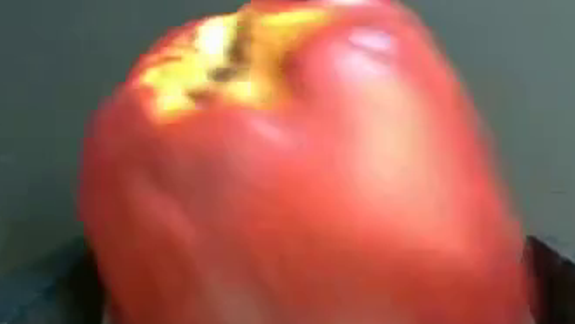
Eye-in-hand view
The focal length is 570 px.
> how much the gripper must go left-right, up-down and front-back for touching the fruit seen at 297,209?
1 centimeter to the left, 2 centimeters up, 3 centimeters back
